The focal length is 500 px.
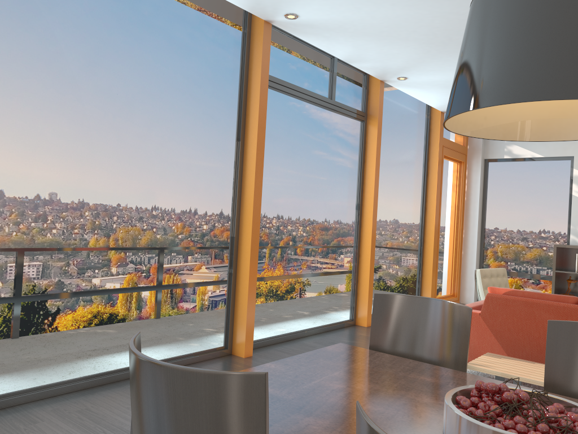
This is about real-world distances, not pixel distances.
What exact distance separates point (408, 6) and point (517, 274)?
5.83 meters

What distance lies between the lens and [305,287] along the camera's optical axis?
563cm

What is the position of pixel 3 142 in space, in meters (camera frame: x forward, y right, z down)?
(3.14, -1.80, -0.44)

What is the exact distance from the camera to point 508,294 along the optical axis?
398 centimetres

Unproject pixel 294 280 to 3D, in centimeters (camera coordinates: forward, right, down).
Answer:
(548, 6, 74)

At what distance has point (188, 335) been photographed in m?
4.36

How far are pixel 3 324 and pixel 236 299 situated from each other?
203cm

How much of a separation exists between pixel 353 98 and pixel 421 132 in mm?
2037

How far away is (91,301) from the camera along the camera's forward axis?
3.65 metres

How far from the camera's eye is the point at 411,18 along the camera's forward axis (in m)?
4.46

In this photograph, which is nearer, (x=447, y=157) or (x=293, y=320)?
(x=293, y=320)

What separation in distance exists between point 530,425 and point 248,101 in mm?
3942

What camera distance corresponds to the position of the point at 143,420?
1.17 meters

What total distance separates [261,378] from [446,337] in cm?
144

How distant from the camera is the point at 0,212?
3147mm

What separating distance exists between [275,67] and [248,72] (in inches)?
17.5

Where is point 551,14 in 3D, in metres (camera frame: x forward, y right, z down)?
(1.17, 0.62, -0.46)

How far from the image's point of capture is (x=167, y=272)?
4.16m

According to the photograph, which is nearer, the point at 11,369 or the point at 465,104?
the point at 465,104

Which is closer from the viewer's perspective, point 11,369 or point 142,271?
point 11,369

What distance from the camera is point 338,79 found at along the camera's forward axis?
600cm

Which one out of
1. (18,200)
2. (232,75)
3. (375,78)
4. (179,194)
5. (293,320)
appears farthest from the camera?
(375,78)

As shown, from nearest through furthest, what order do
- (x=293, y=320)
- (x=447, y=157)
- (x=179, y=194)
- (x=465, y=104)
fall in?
(x=465, y=104), (x=179, y=194), (x=293, y=320), (x=447, y=157)
